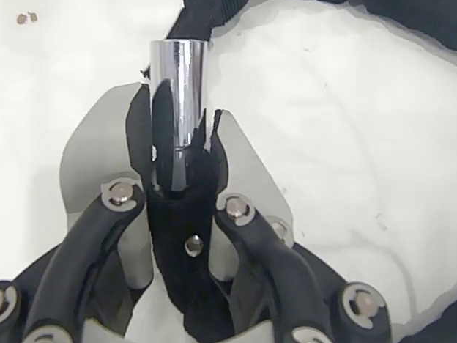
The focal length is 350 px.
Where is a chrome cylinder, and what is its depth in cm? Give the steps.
Pixel: (176, 73)
Edge pixels: (177, 39), (180, 192)
Size in the image = √((180 − 177)² + (192 − 39)²) = 153 px
Physical size ≈ 5.0 cm
Distance from the camera = focal length × physical size / size in the image = 350 × 5.0 / 153 = 11.4 cm
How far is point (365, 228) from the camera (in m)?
0.137
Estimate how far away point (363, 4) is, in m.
0.161
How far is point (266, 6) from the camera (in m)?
0.160
